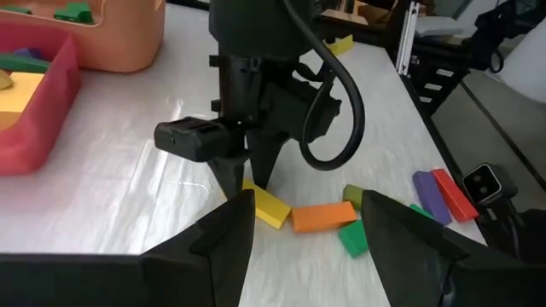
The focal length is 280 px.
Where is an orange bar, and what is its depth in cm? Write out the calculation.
Pixel: (317, 217)
Opposite edges: (322, 205), (325, 229)
Apparent size = √((325 - 322)² + (229 - 205)²) = 24 px
Real size ≈ 2.6 cm
Depth = focal length × real size / apparent size = 280 × 2.6 / 24 = 30.3 cm
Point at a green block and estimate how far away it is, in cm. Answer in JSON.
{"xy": [351, 234], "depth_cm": 29.5}
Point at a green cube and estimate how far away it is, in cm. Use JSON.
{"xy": [353, 191], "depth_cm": 33.2}
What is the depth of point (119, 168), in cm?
30.4
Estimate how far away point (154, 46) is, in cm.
42.3
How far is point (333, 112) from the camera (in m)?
0.238
